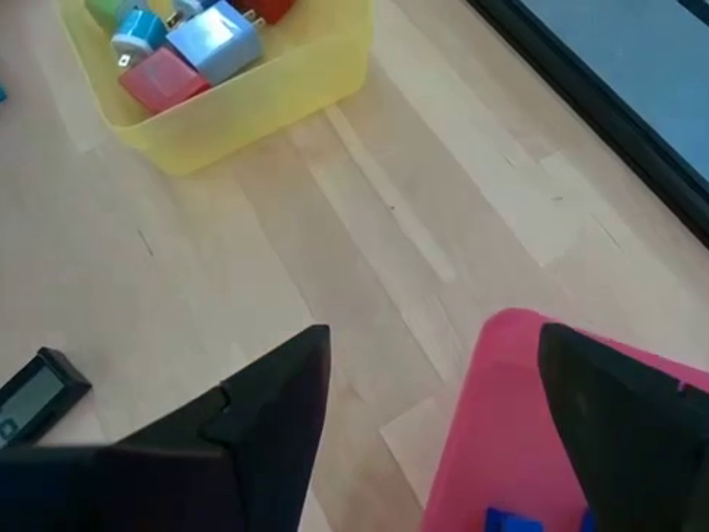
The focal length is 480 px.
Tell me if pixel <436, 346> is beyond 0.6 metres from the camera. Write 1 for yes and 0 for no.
0
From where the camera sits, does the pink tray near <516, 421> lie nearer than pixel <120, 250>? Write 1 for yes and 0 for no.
1
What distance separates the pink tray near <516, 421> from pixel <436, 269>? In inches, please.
4.1
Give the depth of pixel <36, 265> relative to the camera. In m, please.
0.344
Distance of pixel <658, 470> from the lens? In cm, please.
6.3
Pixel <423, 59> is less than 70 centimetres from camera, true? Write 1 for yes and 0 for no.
1
